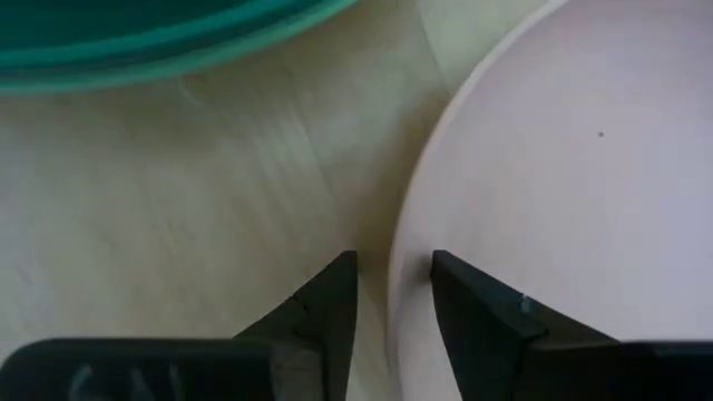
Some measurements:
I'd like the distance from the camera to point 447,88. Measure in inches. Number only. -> 4.5
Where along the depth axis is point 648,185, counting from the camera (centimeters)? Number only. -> 12.6
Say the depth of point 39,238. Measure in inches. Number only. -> 3.7
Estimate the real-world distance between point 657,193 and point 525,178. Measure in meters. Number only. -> 0.053
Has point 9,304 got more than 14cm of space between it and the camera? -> No.
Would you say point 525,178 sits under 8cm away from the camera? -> No.
